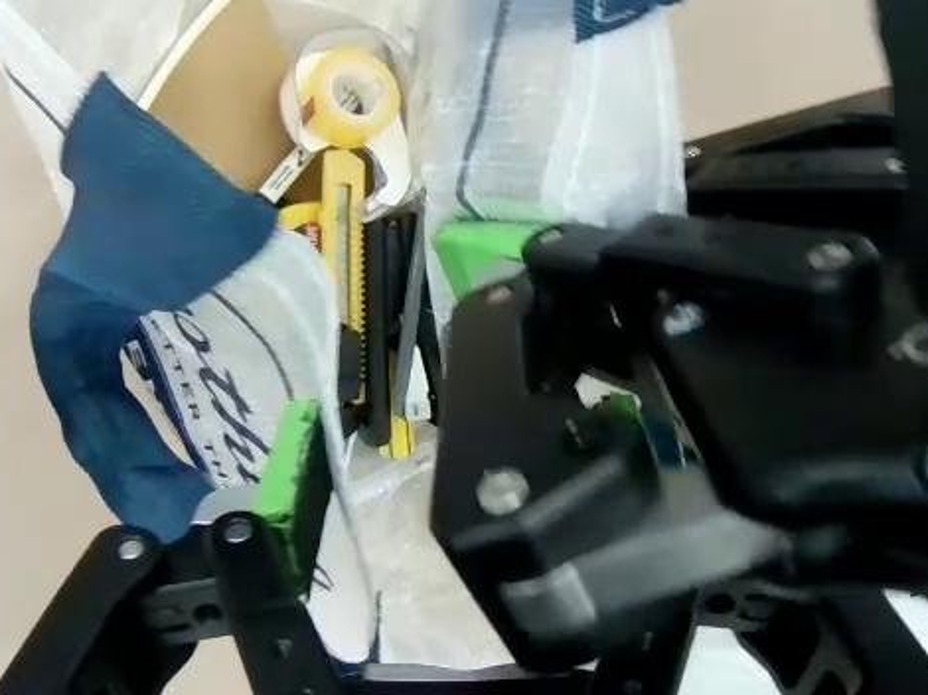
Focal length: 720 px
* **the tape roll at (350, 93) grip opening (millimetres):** 53
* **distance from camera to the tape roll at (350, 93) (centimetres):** 36.6
